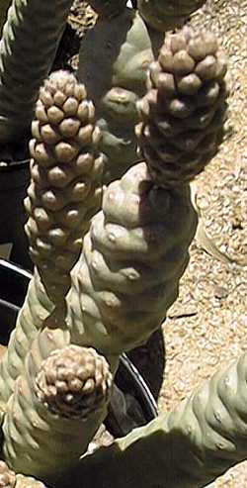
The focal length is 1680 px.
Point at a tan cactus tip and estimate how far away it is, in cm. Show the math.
Position in the image: (184, 108)
Edges: (168, 185), (196, 33)
Size in pixels = sqrt((196 - 168)**2 + (185 - 33)**2) = 155 px
Actual size ~ 5.6 cm
Depth = focal length * actual size / size in pixels = 1680 * 5.6 / 155 = 60.7 cm
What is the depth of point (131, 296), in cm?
69.3
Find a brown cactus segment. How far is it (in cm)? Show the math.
Position in the image: (62, 178)
Edges: (54, 299), (68, 73)
Size in pixels = sqrt((68 - 54)**2 + (299 - 73)**2) = 226 px
Actual size ~ 9.6 cm
Depth = focal length * actual size / size in pixels = 1680 * 9.6 / 226 = 71.4 cm
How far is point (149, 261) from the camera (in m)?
0.674
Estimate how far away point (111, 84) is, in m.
0.797
